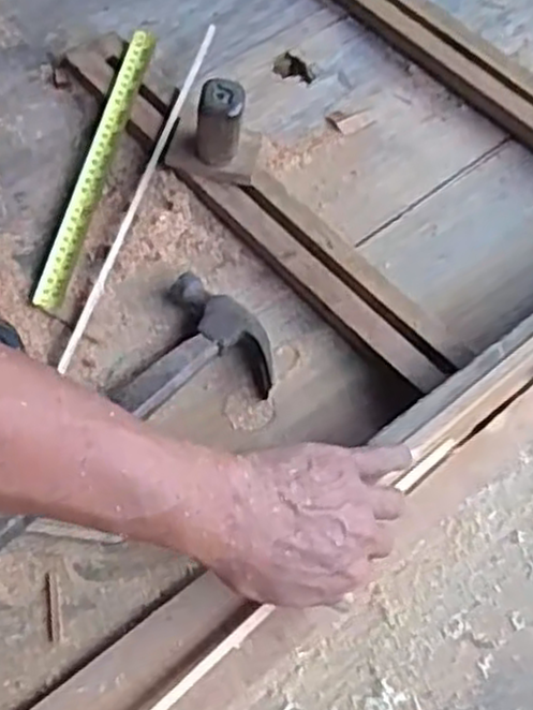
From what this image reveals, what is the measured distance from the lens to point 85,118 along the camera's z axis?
2.372 feet

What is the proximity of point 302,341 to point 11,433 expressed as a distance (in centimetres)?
34.0

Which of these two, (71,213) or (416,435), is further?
(71,213)

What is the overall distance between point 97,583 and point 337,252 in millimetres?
313

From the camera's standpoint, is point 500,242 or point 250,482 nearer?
point 250,482

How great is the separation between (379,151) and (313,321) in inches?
7.78

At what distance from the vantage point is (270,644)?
0.502m

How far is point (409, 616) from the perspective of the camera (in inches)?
21.09

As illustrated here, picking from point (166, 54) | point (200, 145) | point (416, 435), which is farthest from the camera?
point (166, 54)

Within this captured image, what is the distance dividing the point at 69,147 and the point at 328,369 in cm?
30.4

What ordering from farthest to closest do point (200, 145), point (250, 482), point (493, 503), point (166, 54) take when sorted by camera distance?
1. point (166, 54)
2. point (200, 145)
3. point (493, 503)
4. point (250, 482)

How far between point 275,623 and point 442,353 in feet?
0.757

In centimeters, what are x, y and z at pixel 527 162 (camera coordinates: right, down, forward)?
(23.0, -17.1, 76.0)

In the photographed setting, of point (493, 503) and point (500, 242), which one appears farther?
point (500, 242)

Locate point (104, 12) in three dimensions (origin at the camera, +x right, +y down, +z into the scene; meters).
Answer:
(-0.160, -0.336, 0.803)

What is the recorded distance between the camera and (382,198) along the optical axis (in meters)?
0.721

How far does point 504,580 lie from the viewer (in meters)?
0.557

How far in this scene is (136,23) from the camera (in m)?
0.803

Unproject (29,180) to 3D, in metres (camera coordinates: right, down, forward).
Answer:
(-0.202, -0.148, 0.688)

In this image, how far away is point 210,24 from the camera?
0.799m

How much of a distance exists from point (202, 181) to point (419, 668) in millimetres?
404

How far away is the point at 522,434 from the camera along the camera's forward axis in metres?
0.612

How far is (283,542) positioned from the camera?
42.3 centimetres
